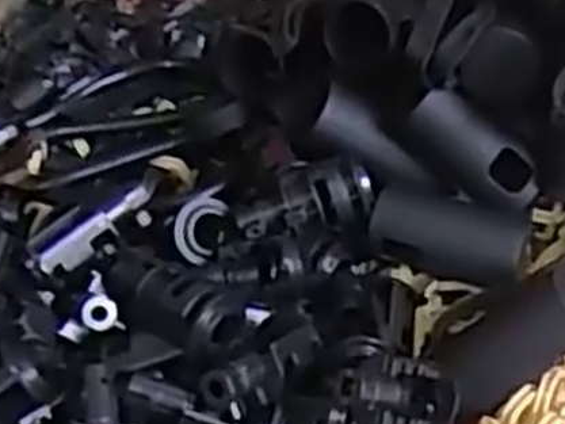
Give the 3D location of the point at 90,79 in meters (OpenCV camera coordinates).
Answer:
(-0.090, -0.063, 0.522)

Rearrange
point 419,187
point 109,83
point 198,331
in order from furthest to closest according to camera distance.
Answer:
point 109,83 > point 419,187 > point 198,331

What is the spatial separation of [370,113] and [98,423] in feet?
0.531

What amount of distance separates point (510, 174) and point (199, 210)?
12.4cm

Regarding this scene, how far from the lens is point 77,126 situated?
0.511 meters

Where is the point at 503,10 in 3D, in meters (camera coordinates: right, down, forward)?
(0.085, -0.078, 0.408)

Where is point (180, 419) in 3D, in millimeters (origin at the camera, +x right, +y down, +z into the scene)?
(-33, 68, 360)

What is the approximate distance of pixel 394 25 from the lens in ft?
1.376

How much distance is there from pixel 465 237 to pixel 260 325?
86mm

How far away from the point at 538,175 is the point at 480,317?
2.42 inches

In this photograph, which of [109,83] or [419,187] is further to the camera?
[109,83]

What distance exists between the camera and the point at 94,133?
1.673ft

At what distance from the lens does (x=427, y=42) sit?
0.394 m

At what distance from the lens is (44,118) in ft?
1.667

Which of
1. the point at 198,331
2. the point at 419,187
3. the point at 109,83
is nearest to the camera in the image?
the point at 198,331

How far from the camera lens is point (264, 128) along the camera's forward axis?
1.493ft

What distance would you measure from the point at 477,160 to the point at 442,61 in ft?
0.148

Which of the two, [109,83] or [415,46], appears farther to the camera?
[109,83]

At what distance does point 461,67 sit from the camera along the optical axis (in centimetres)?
41.1

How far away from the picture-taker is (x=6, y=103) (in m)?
0.524

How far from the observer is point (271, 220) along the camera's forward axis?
0.419 metres

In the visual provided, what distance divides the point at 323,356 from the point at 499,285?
0.260 feet
